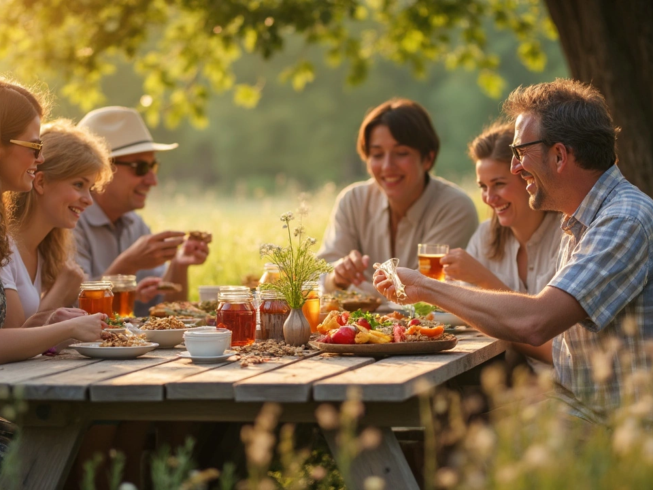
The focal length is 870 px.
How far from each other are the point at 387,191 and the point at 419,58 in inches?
216

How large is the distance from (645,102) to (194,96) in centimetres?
524

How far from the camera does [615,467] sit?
2.05m

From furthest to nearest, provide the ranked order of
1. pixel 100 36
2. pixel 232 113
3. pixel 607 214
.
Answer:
pixel 232 113 > pixel 100 36 > pixel 607 214

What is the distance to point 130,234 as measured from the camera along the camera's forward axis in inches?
229

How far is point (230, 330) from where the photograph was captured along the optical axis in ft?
11.0

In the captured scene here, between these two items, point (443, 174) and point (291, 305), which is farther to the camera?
point (443, 174)

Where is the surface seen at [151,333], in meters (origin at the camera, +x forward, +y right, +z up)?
(3.43, -0.69, -0.35)

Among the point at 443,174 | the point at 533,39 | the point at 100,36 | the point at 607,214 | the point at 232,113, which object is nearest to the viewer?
the point at 607,214

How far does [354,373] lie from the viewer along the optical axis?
2.72 meters

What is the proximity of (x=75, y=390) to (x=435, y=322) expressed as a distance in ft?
5.30

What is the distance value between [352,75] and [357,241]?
4593 mm

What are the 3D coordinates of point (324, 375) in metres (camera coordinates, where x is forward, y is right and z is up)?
(2.66, -0.01, -0.40)

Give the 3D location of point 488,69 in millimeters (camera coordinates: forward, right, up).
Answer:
(10967, 2025, 2188)

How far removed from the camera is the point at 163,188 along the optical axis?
34.5 meters

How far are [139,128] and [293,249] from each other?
2.66 meters

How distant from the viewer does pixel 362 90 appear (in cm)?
4550

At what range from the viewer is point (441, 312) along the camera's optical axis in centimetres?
418

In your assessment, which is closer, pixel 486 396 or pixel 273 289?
pixel 273 289

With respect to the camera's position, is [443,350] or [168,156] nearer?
[443,350]

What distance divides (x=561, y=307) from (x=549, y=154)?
641mm

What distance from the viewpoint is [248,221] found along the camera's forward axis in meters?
14.5

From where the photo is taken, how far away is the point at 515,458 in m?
2.02
